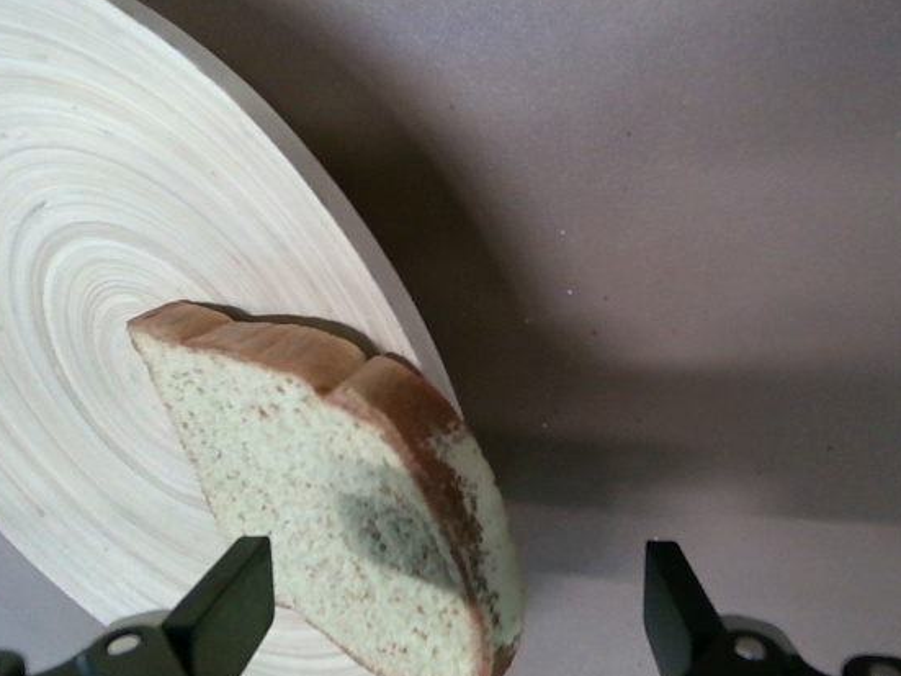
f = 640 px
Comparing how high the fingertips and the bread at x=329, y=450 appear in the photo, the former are lower.
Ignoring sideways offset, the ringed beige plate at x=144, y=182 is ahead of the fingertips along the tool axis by 3.5 centimetres.
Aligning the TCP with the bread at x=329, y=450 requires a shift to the left.
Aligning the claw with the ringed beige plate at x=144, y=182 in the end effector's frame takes 9.6 centimetres left and 9.8 centimetres up.
